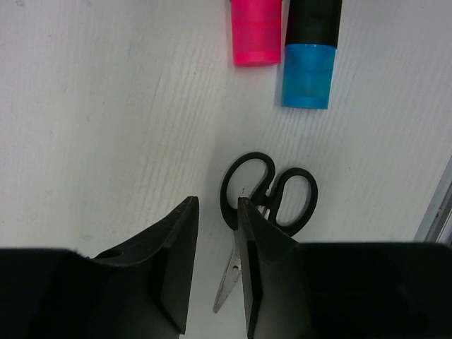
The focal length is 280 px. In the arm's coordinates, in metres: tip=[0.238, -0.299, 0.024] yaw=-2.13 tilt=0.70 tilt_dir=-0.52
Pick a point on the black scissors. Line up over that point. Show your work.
Black scissors: pixel (270, 203)
Going straight down, the gripper lands at: (220, 192)
Gap right in the image ~ 0.032 m
Gap up in the image ~ -0.007 m
Image right, in the arm's axes = (cos(yaw), sin(yaw)) = (cos(-2.13), sin(-2.13)) = (-0.531, -0.848)
Image up, in the arm's axes = (-sin(yaw), cos(yaw)) = (0.848, -0.531)
Move = gap right * image right + gap up * image up = 0.032 * (-0.531, -0.848) + (-0.007) * (0.848, -0.531) = (-0.023, -0.023) m
Target = tip + move = (0.238, -0.299) + (-0.023, -0.023) = (0.215, -0.322) m
Length of the move = sqrt((-0.023)**2 + (-0.023)**2) = 0.033 m
Lined up already (within 0.02 m)? 0.033 >= 0.02, so no
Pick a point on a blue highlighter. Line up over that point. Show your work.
Blue highlighter: pixel (314, 19)
Going straight down, the gripper lands at: (220, 192)
Gap right in the image ~ 0.051 m
Gap up in the image ~ 0.094 m
Image right, in the arm's axes = (cos(yaw), sin(yaw)) = (cos(-2.13), sin(-2.13)) = (-0.531, -0.848)
Image up, in the arm's axes = (-sin(yaw), cos(yaw)) = (0.848, -0.531)
Move = gap right * image right + gap up * image up = 0.051 * (-0.531, -0.848) + 0.094 * (0.848, -0.531) = (0.053, -0.093) m
Target = tip + move = (0.238, -0.299) + (0.053, -0.093) = (0.291, -0.392) m
Length of the move = sqrt(0.053**2 + (-0.093)**2) = 0.107 m
Lined up already (within 0.02 m)? 0.107 >= 0.02, so no
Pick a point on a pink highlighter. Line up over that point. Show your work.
Pink highlighter: pixel (255, 18)
Going straight down, the gripper lands at: (220, 192)
Gap right in the image ~ 0.020 m
Gap up in the image ~ 0.095 m
Image right, in the arm's axes = (cos(yaw), sin(yaw)) = (cos(-2.13), sin(-2.13)) = (-0.531, -0.848)
Image up, in the arm's axes = (-sin(yaw), cos(yaw)) = (0.848, -0.531)
Move = gap right * image right + gap up * image up = 0.020 * (-0.531, -0.848) + 0.095 * (0.848, -0.531) = (0.070, -0.067) m
Target = tip + move = (0.238, -0.299) + (0.070, -0.067) = (0.308, -0.366) m
Length of the move = sqrt(0.070**2 + (-0.067)**2) = 0.097 m
Lined up already (within 0.02 m)? 0.097 >= 0.02, so no
